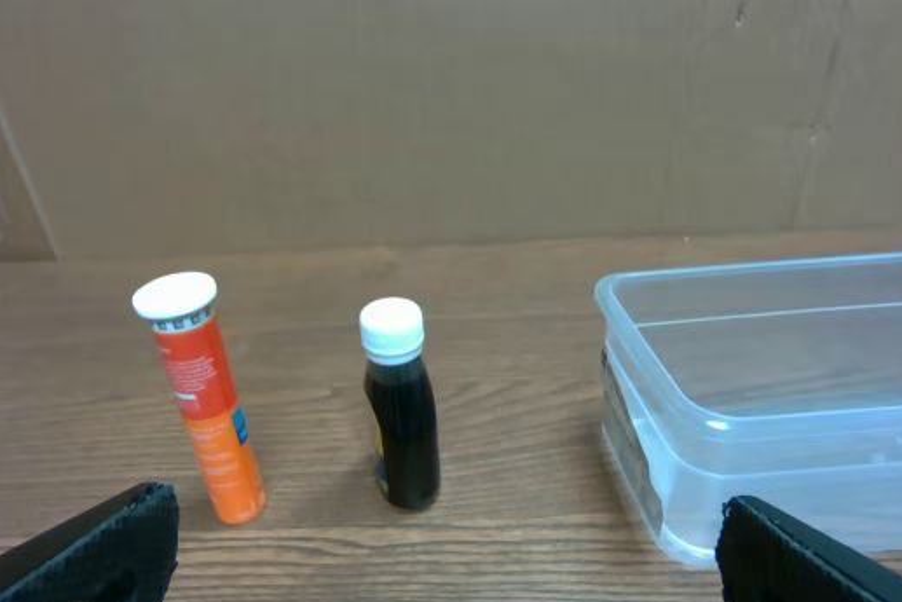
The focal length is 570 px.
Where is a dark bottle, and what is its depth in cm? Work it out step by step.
Pixel: (396, 381)
Opposite edges: (372, 407), (433, 399)
Size in the image = √((433 - 372)² + (407 - 399)²) = 62 px
Real size ≈ 3.0 cm
Depth = focal length · real size / size in the image = 570 · 3.0 / 62 = 27.6 cm
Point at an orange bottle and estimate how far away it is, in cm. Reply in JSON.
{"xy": [171, 302], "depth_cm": 23.8}
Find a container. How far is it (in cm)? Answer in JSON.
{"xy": [803, 374], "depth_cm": 36.8}
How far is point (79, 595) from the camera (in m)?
0.072
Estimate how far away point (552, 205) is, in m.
0.598
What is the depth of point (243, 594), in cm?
26.7
